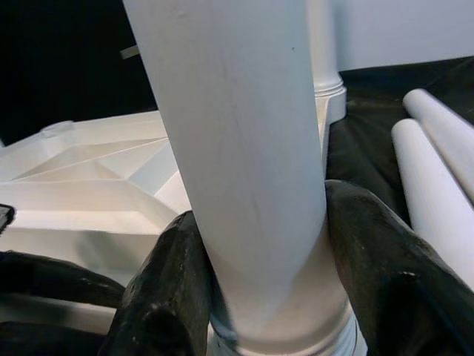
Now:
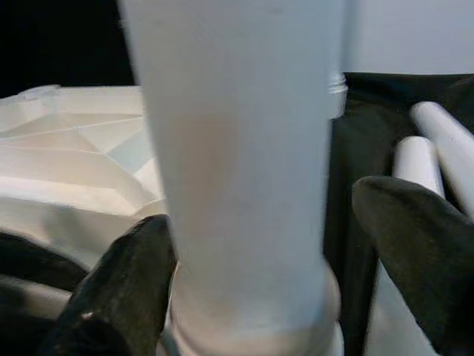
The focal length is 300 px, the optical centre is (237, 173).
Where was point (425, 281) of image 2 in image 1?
on the gripper
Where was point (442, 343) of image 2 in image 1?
on the gripper
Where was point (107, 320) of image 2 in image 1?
on the gripper
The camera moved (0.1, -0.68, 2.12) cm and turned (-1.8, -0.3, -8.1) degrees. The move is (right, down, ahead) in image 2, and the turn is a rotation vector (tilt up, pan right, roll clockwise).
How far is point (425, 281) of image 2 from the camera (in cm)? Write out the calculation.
Same point in image 1: it moves with the camera, so can't triangulate
Estimated depth ≈ 6.5 cm
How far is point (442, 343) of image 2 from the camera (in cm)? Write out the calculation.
Same point in image 1: it moves with the camera, so can't triangulate
Estimated depth ≈ 6.2 cm
